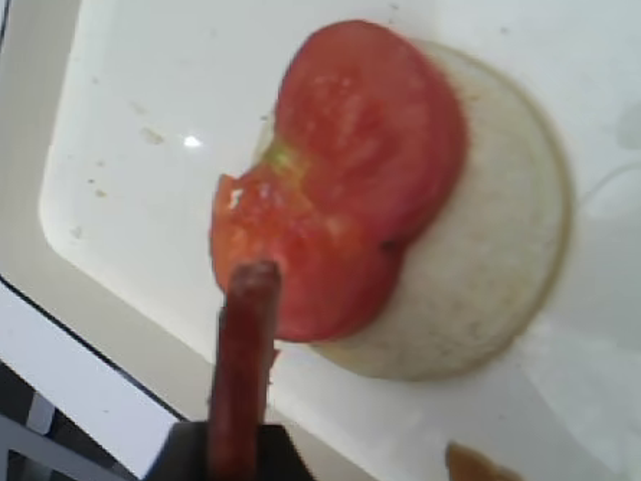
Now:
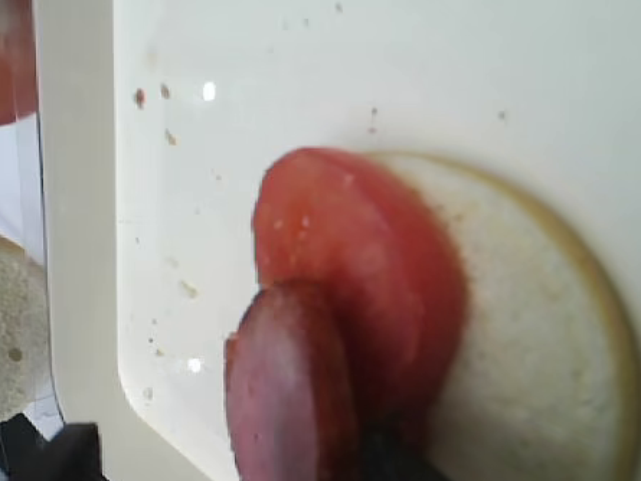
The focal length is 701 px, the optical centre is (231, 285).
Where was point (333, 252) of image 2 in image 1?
[372, 108]
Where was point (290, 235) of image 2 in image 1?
[327, 90]
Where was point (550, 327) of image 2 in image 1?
[524, 185]
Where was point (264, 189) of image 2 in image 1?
[306, 49]
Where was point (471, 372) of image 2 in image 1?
[453, 215]
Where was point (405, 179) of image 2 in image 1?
[436, 61]
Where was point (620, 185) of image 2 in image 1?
[585, 93]
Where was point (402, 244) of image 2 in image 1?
[438, 108]
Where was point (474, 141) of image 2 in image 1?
[482, 44]
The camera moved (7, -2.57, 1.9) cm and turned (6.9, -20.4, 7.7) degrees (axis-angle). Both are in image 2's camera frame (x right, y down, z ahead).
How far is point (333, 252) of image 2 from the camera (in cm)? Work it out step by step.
Match in image 1: (372, 108)
Lens distortion: small
With the camera's turn undone = (372, 108) rotated by (-6.9, 20.4, -7.7) degrees = (632, 140)
Parallax in x = 632 - 333 = 299 px
Pixels from centre = 632 - 231 = 401 px
Depth = (focal length * move right - pixels from centre * move ahead) / parallax = (701 * 7 - 401 * 1.9) / 299 = (4907 - 761.9) / 299 = 4145.1 / 299 = 13.9 cm
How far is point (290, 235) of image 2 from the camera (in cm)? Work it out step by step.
Match in image 1: (327, 90)
Lens distortion: small
With the camera's turn undone = (327, 90) rotated by (-6.9, 20.4, -7.7) degrees = (574, 132)
Parallax in x = 574 - 290 = 284 px
Pixels from centre = 574 - 231 = 343 px
Depth = (focal length * move right - pixels from centre * move ahead) / parallax = (701 * 7 - 343 * 1.9) / 284 = (4907 - 651.7) / 284 = 4255.3 / 284 = 15.0 cm
